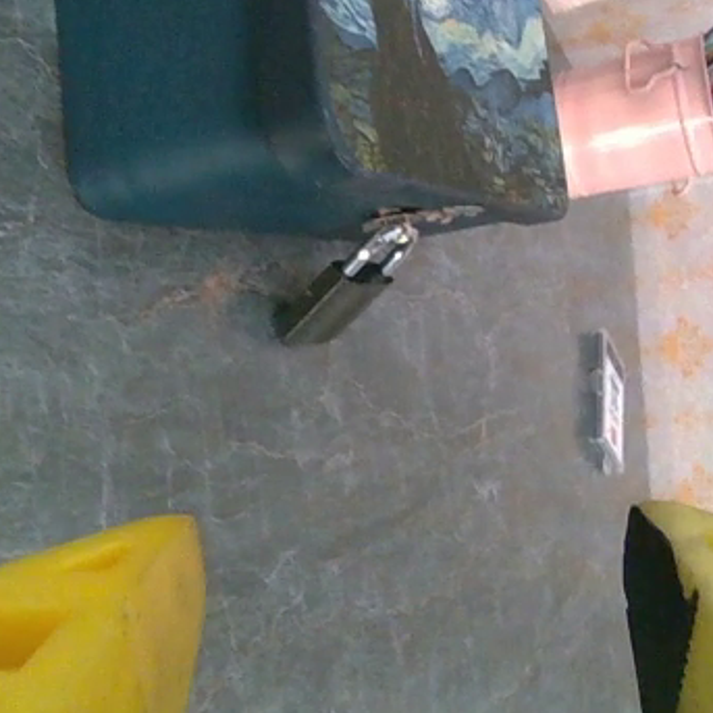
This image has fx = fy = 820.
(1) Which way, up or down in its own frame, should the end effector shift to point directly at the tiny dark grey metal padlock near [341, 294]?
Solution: Down
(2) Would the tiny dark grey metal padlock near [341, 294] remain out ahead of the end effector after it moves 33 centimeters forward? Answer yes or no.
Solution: No
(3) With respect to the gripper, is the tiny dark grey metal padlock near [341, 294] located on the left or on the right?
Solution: left
